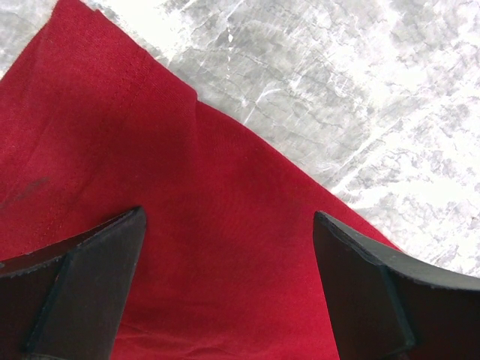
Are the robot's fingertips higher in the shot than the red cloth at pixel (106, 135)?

no

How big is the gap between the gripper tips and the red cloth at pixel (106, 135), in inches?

2.7

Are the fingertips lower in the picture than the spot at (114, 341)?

no

